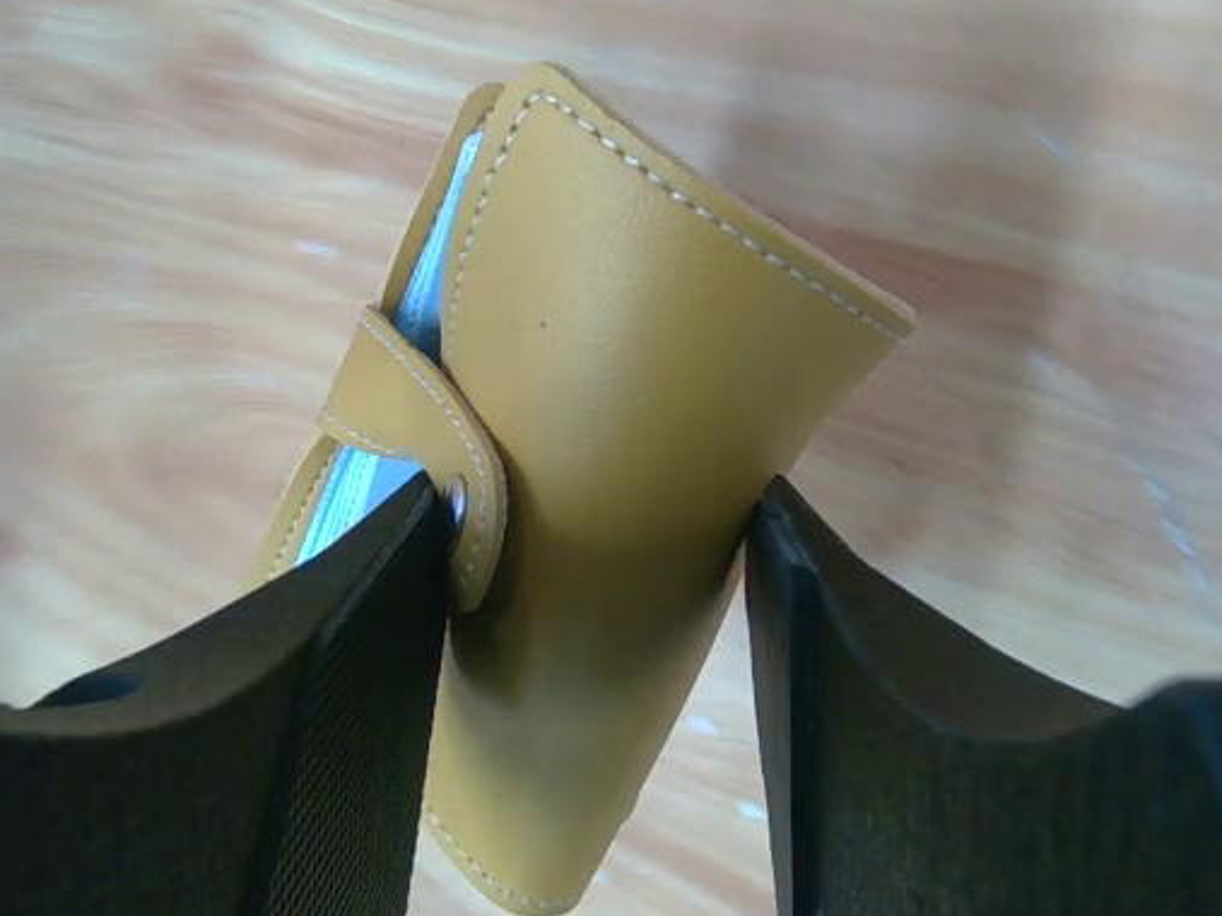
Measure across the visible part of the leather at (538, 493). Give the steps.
Actual size ≈ 6.1 cm
Opposite edges: (338, 376), (727, 603)
Apparent size = √((727 − 338)² + (603 − 376)²) = 450 px
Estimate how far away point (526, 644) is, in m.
0.130
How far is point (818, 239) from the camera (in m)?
0.209
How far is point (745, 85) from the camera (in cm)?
21.3
